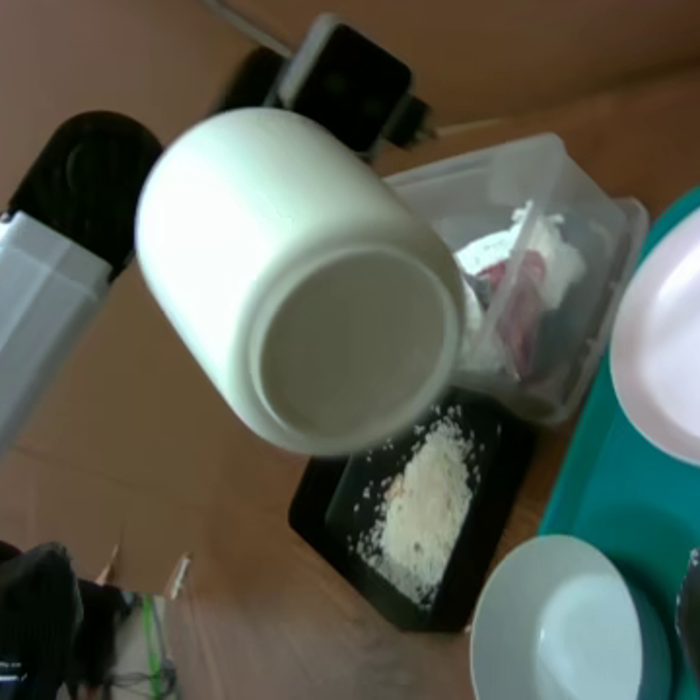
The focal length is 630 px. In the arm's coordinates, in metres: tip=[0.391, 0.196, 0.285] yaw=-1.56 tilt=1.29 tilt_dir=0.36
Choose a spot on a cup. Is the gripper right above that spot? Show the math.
Cup: at (294, 273)
Going straight down, the gripper lands: right of the image
Gap right in the image ≈ 0.001 m
Gap up in the image ≈ 0.052 m
Image right, in the arm's axes = (cos(yaw), sin(yaw)) = (cos(-1.56), sin(-1.56)) = (0.011, -1.000)
Image up, in the arm's axes = (-sin(yaw), cos(yaw)) = (1.000, 0.011)
Move = gap right × image right + gap up × image up = 0.001 × (0.011, -1.000) + 0.052 × (1.000, 0.011) = (0.052, 0.000) m
New position = tip + move = (0.391, 0.196) + (0.052, 0.000) = (0.443, 0.196) m
Distance to move = √(0.052² + 0.000²) = 0.052 m
Lined up (within 0.02 m)? 0.052 ≥ 0.02, so no
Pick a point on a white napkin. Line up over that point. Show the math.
White napkin: at (533, 238)
Going straight down, the gripper lands: right of the image
Gap right in the image ≈ -0.076 m
Gap up in the image ≈ 0.296 m
Image right, in the arm's axes = (cos(yaw), sin(yaw)) = (cos(-1.56), sin(-1.56)) = (0.011, -1.000)
Image up, in the arm's axes = (-sin(yaw), cos(yaw)) = (1.000, 0.011)
Move = gap right × image right + gap up × image up = -0.076 × (0.011, -1.000) + 0.296 × (1.000, 0.011) = (0.295, 0.079) m
New position = tip + move = (0.391, 0.196) + (0.295, 0.079) = (0.686, 0.275) m
Distance to move = √(0.295² + 0.079²) = 0.305 m
Lined up already (within 0.02 m)? 0.305 ≥ 0.02, so no
